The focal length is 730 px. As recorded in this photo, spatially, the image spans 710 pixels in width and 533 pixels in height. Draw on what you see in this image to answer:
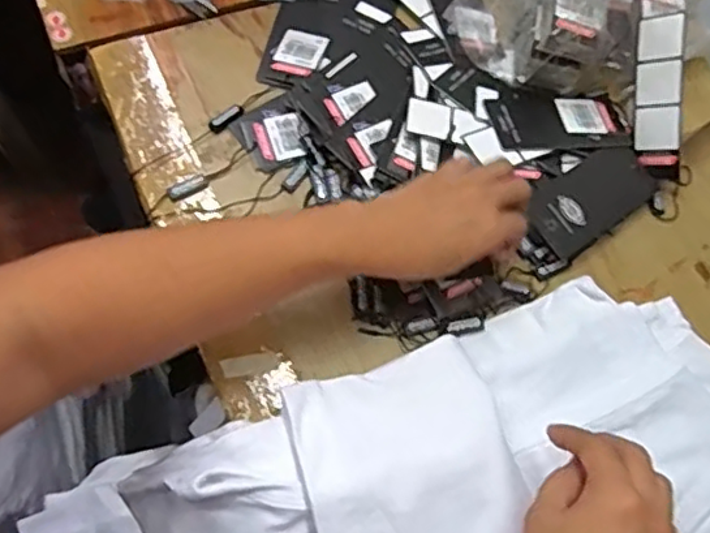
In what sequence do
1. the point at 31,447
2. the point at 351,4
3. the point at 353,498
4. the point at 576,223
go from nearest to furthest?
the point at 353,498, the point at 576,223, the point at 351,4, the point at 31,447

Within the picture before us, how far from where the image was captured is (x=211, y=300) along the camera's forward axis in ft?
1.24

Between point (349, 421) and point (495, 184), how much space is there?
16.8cm

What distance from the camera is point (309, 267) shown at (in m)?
0.40

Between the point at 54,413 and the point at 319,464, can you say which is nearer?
the point at 319,464

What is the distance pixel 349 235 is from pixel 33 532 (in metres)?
0.48

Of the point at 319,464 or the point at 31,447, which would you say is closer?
the point at 319,464

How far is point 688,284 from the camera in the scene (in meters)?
0.53

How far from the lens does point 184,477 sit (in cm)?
40.8

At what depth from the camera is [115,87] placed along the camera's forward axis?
0.53 m

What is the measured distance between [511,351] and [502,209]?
94 mm

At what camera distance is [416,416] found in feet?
1.38

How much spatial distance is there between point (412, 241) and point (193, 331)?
131mm

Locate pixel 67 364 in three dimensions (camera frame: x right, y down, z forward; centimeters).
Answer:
(-13.2, 4.4, 34.1)

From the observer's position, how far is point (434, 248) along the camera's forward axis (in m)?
0.43

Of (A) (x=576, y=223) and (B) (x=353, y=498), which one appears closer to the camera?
(B) (x=353, y=498)

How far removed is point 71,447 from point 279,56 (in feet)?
2.23

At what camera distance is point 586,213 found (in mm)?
519

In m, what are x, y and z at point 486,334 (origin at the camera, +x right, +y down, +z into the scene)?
(0.086, 0.043, 0.481)

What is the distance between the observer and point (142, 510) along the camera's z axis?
43.6 cm

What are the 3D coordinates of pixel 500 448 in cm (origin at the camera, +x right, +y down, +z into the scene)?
(8.0, 9.9, 41.1)

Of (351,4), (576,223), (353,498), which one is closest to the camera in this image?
(353,498)

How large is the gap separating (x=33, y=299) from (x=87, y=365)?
0.04 metres
